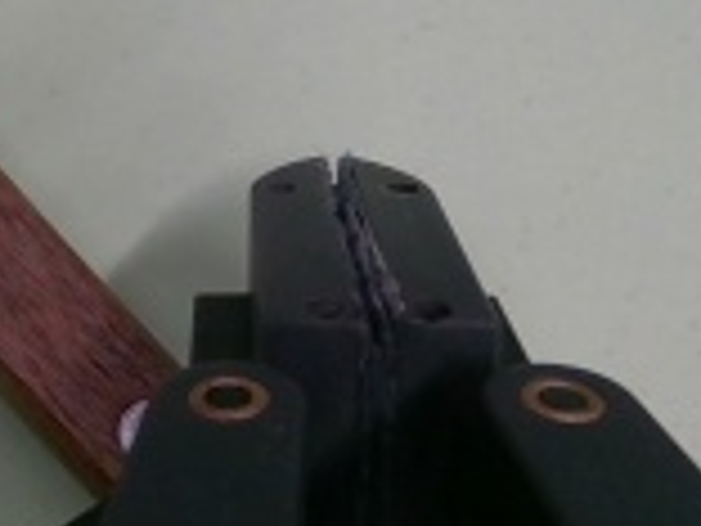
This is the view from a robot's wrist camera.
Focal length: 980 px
Along the viewing direction, how far away is the spot at pixel (x=685, y=141), in metres?
0.139 m.
Given 0.07 m, is the spot at pixel (x=231, y=276) nearer the camera than that? (Y/N)
N.
Estimate the camera's range to the spot at pixel (x=622, y=15). Give it in metres.
0.144 m.
Compare the spot at pixel (x=496, y=478) with the spot at pixel (x=487, y=195): which one is closer to the camera?
The spot at pixel (x=496, y=478).
how far away is the spot at pixel (x=379, y=276) from the spot at pixel (x=173, y=123)
Give it in metres.
0.046 m.
Let me know the depth of the spot at pixel (x=379, y=276). Give it in metres.
0.084 m.
The spot at pixel (x=173, y=123) is how far from the camera, in metres?
0.119 m.
Estimate the real-world distance between the spot at pixel (x=685, y=141) and the spot at pixel (x=496, y=478). Give it in metres.
0.083 m.
